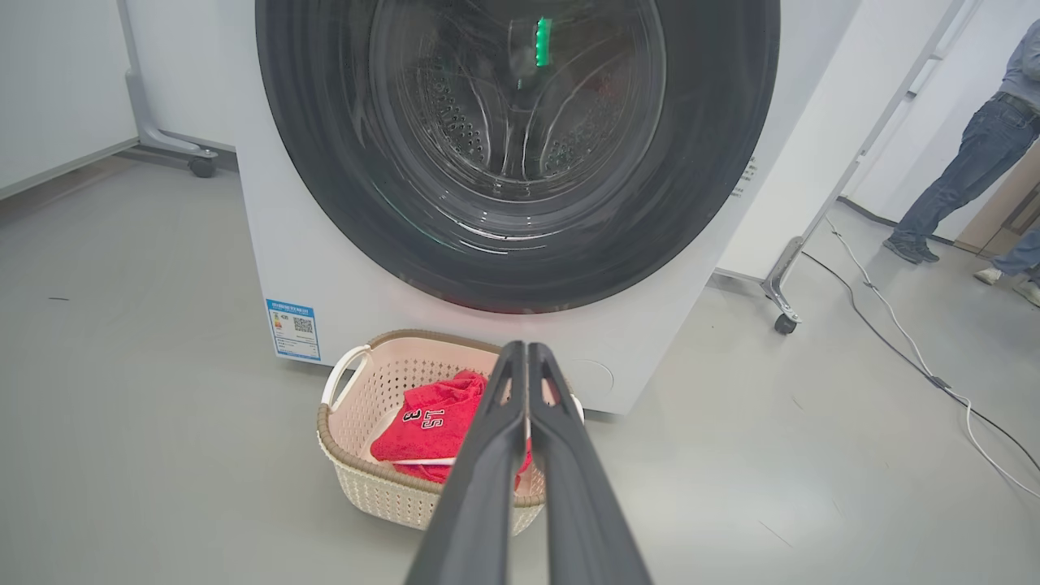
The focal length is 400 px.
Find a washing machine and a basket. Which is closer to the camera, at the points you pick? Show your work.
Washing machine: at (500, 155), depth ≈ 46.4 cm
Basket: at (409, 358), depth ≈ 54.4 cm
Depths: 46.4 < 54.4
Closer to the camera: washing machine
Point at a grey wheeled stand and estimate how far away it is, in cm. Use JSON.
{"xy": [153, 139], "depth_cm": 97.1}
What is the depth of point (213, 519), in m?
0.406
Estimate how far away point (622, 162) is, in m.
0.427
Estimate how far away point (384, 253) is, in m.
0.472
